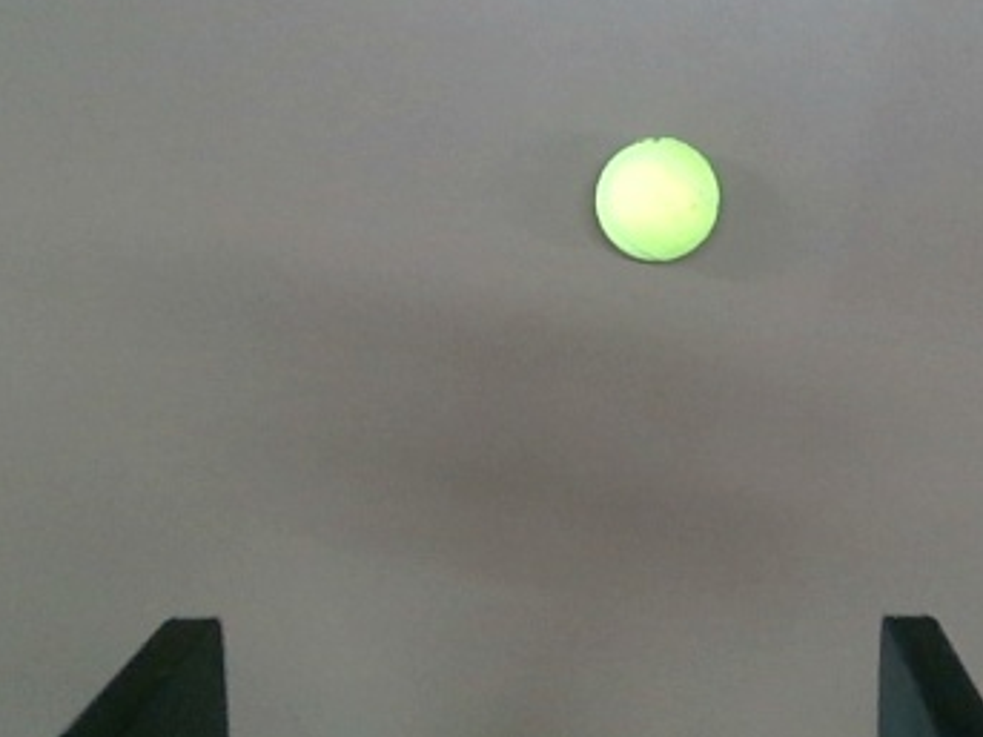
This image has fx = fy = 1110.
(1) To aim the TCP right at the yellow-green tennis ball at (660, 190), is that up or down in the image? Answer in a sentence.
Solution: To aim directly at the yellow-green tennis ball at (660, 190), the end effector must shift, in its own camera frame, up.
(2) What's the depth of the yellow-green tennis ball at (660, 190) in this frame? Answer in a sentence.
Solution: The camera is separated from the yellow-green tennis ball at (660, 190) by 582 millimeters.
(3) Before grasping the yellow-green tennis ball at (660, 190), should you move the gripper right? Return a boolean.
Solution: True
